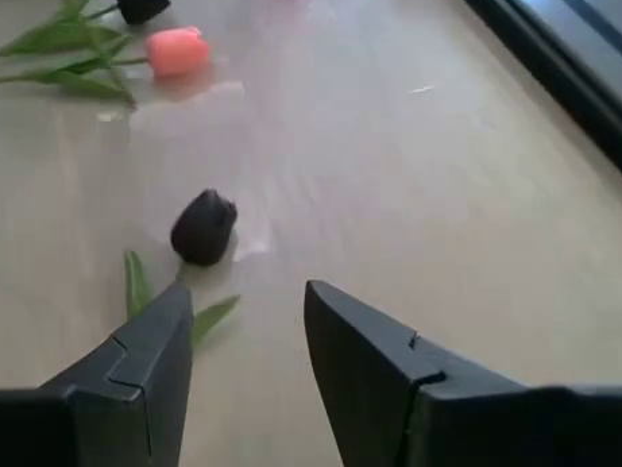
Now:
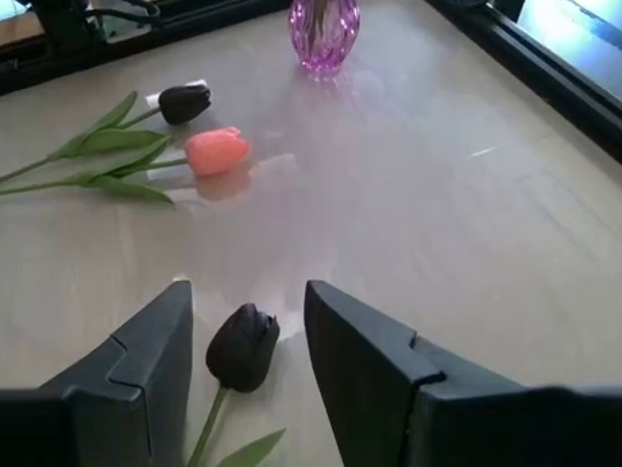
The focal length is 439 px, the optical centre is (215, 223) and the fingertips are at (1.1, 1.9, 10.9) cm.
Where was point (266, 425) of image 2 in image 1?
[222, 293]
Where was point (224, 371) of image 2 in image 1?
[187, 249]
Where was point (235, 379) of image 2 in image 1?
[197, 255]
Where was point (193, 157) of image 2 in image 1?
[154, 55]
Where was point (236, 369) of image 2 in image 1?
[197, 247]
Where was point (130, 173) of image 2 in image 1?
[88, 70]
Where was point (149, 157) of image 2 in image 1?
[108, 54]
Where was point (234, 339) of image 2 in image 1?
[196, 220]
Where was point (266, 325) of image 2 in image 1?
[226, 209]
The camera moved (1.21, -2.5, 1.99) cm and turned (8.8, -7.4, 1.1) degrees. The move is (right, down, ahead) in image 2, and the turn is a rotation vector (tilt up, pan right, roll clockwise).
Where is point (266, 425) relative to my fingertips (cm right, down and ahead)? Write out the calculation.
In image 1: (222, 293)
Lens distortion: small
Corrected for the turn = (222, 293) rotated by (-8.8, 7.4, -1.1) degrees = (283, 365)
Shift in y = 365 − 425 = -60 px
Pixels from centre = 365 − 223 = 142 px
Depth = (focal length × move down − pixels from centre × move ahead) / shift = (439 × (-2.5) − 142 × 1.99) / (-60) = (-1097.5 − 282.58) / (-60) = -1380.08 / (-60) = 23.0 cm
Right of the camera = (x − centre x) × depth / focal length = (266 − 215) × 23.0 / 439 = 2.7 cm
Down from the camera = (y − centre y) × depth / focal length = (425 − 223) × 23.0 / 439 = 10.6 cm
From the fingertips = (right, down, depth) − fingertips = (2.7, 10.6, 23.0) − (1.1, 1.9, 10.9) = (1.6, 8.7, 12.1) cm
Is that point where the fingertips would close? no
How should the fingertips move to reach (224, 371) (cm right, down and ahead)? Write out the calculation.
In image 1: (187, 249)
Lens distortion: small
Corrected for the turn = (187, 249) rotated by (-8.8, 7.4, -1.1) degrees = (245, 318)
Shift in y = 318 − 371 = -53 px
Pixels from centre = 318 − 223 = 95 px
Depth = (focal length × move down − pixels from centre × move ahead) / shift = (439 × (-2.5) − 95 × 1.99) / (-53) = (-1097.5 − 189.05) / (-53) = -1286.55 / (-53) = 24.3 cm
Right of the camera = (x − centre x) × depth / focal length = (224 − 215) × 24.3 / 439 = 0.5 cm
Down from the camera = (y − centre y) × depth / focal length = (371 − 223) × 24.3 / 439 = 8.2 cm
From the fingertips = (right, down, depth) − fingertips = (0.5, 8.2, 24.3) − (1.1, 1.9, 10.9) = (-0.6, 6.3, 13.4) cm
Is that point where the fingertips would close? no
